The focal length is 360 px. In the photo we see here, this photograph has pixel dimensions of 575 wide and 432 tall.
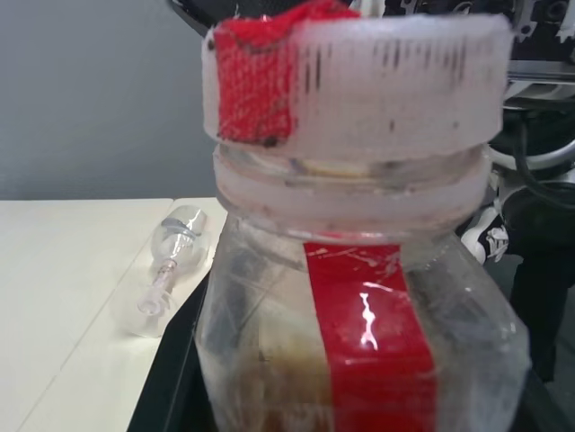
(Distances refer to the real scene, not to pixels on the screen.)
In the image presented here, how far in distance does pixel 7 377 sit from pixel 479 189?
0.41 metres

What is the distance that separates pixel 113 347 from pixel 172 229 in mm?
200

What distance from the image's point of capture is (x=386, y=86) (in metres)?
0.07

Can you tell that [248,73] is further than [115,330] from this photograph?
No

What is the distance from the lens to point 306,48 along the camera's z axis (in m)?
0.06

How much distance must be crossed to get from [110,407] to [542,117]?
38.0 cm

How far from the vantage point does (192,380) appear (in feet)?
0.20

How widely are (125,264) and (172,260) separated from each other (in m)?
0.06

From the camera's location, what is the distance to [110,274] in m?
0.44

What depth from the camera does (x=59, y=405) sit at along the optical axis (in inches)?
11.44

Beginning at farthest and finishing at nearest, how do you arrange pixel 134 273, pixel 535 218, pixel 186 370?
pixel 134 273 → pixel 535 218 → pixel 186 370

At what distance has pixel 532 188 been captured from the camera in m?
0.25

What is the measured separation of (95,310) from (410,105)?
411 millimetres

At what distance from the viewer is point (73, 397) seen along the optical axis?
0.30 metres

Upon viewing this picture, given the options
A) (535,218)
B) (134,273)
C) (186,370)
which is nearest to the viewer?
(186,370)

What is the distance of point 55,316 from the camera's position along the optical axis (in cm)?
38.0

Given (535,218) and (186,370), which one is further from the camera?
(535,218)

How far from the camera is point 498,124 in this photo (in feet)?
0.27

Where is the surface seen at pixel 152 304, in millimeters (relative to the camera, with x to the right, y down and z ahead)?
(-148, 95, 386)

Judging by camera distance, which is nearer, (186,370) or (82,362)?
(186,370)

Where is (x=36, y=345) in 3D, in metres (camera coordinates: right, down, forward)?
(-0.250, 0.127, 0.347)

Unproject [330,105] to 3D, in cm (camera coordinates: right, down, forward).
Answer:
(0.8, -2.2, 6.9)

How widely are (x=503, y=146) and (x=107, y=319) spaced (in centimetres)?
39.6
